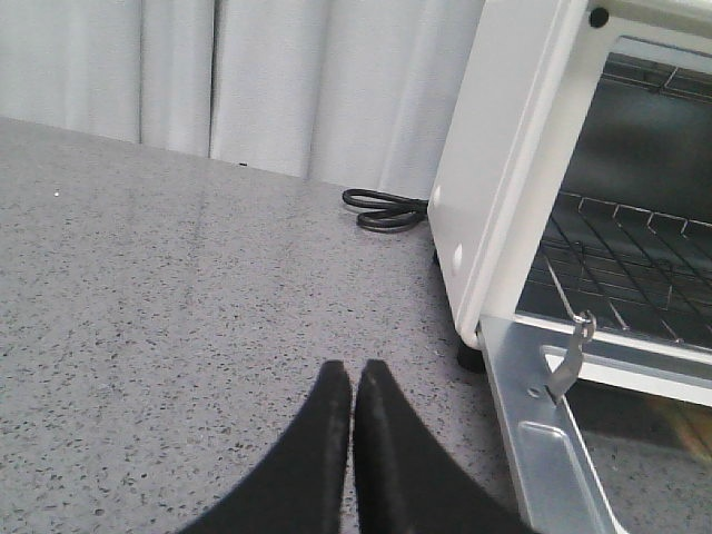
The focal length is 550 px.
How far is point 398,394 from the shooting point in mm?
95

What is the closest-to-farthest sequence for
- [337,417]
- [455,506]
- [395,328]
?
[455,506]
[337,417]
[395,328]

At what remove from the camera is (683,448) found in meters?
0.282

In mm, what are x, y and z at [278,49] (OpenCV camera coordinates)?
(-77, -193, 544)

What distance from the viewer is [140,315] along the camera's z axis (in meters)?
0.303

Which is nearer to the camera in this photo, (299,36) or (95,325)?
(95,325)

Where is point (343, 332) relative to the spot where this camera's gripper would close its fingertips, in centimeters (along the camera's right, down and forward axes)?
(-0.8, 1.9, 20.9)

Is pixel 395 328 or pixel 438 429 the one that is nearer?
pixel 438 429

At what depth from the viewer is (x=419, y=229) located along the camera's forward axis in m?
0.514

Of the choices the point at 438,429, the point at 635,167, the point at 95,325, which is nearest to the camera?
the point at 438,429

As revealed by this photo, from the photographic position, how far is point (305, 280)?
37.7cm

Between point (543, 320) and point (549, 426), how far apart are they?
86mm

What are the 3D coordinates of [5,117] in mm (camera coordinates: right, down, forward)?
(-371, -135, 584)

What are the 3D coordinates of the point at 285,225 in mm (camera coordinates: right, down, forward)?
(-60, -17, 462)

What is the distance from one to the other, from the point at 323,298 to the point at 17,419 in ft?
0.596

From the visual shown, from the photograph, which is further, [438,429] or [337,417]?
[438,429]

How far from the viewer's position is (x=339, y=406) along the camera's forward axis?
0.090 meters

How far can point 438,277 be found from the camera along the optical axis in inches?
16.68

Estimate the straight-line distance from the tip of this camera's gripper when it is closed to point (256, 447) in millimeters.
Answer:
132

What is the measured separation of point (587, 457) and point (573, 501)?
27 millimetres

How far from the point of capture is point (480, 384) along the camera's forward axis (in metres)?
0.302

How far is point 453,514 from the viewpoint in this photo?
63 mm

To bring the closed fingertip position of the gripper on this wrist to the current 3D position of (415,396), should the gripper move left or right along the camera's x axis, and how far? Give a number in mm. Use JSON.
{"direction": "right", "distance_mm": 31}

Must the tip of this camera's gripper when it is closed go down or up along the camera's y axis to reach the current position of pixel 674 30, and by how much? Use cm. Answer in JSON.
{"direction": "up", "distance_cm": 12.2}

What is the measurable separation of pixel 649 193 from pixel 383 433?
0.519 meters

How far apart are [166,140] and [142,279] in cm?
29.3

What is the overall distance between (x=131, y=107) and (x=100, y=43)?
2.54 inches
